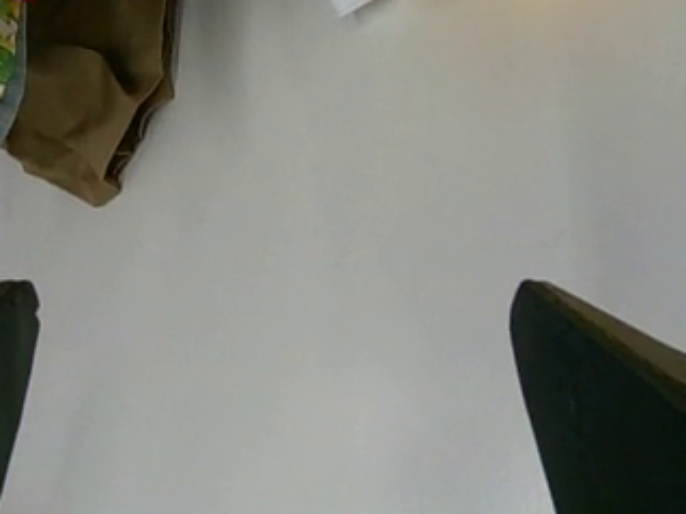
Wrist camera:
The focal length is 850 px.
Input: What's the distance to the spot at 461,474 from the camera position (centimeters)? Round it.
Output: About 39 cm.
Input: Estimate how far from the lens the spot at 5,396 is. (in centimeters) Round it.
Output: About 13 cm.
Input: In this photo, does the spot at 127,338 lie less than 100 cm from the point the shot was taken from?
Output: Yes.
Input: For this image, determine the depth of the spot at 639,224. (in centimeters) Round it.
Output: About 34 cm.
